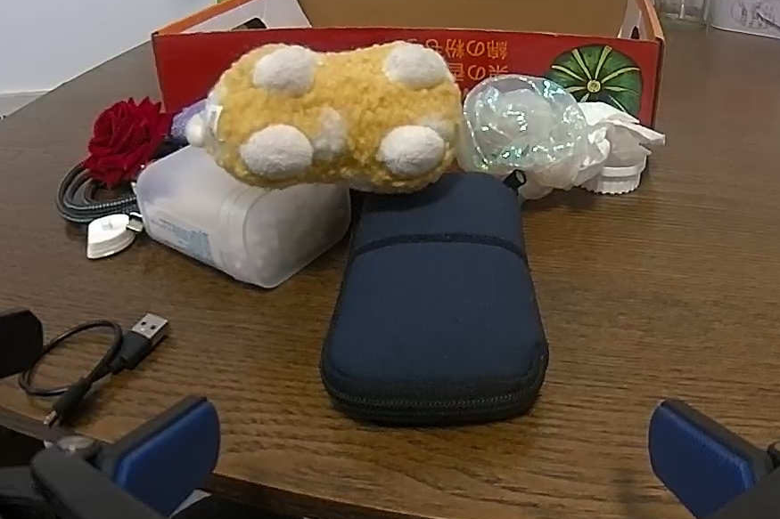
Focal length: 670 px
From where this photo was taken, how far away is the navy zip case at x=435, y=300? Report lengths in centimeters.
Depth: 22.5 cm.
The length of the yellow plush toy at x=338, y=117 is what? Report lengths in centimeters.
9.7 cm end to end.
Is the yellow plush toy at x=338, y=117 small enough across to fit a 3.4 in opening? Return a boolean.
true
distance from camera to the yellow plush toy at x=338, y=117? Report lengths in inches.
That's 9.4 in.
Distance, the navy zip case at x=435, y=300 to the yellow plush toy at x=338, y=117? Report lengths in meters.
That's roughly 0.077 m.
